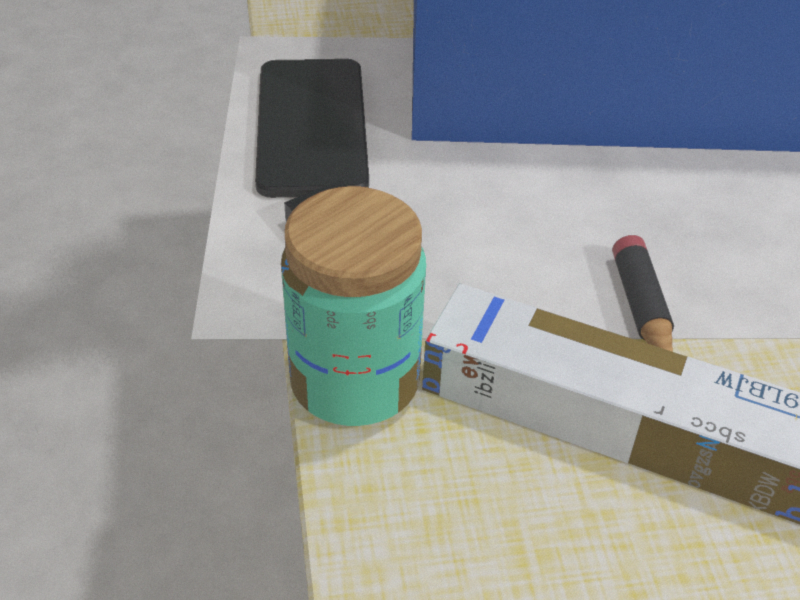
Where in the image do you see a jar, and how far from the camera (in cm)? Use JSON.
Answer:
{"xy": [353, 304], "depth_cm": 44.0}

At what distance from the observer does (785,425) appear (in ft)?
1.510

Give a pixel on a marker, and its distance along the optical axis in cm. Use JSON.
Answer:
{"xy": [643, 291], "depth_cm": 54.7}

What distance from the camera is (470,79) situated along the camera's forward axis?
2.076 feet

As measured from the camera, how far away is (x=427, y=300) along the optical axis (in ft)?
1.850

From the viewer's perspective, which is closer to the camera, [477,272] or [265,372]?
[477,272]

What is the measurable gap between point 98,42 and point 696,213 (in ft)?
4.960

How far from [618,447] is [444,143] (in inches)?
10.16

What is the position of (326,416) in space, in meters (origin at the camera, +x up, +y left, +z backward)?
(-0.056, 0.035, -0.493)

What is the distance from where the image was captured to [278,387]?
131.7 cm

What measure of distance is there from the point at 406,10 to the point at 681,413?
0.435m

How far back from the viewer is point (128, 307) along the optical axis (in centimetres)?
141.0

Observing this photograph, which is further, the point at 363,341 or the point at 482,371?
the point at 482,371

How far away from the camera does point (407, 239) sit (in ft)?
1.455

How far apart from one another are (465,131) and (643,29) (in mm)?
125

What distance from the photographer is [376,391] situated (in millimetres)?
479

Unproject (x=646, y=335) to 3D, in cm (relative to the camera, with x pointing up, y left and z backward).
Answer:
(-1.8, -12.7, -53.4)

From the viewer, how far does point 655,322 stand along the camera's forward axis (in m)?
0.533

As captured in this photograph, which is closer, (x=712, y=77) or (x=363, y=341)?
(x=363, y=341)
